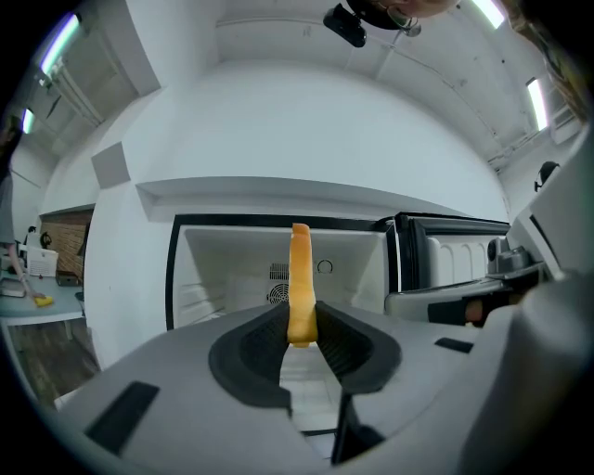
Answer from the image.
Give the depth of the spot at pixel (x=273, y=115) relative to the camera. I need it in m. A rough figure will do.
Approx. 0.55 metres.
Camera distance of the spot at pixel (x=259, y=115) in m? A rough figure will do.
Approx. 0.54 metres.
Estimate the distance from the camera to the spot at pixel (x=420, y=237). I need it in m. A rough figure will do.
Approx. 0.17 metres.
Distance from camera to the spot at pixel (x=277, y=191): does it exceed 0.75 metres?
No.
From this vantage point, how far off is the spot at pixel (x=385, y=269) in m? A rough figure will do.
Approx. 0.21 metres.
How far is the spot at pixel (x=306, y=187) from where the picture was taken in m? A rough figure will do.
Approx. 0.56 metres.
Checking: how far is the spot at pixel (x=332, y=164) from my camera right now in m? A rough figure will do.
Approx. 0.53 metres.
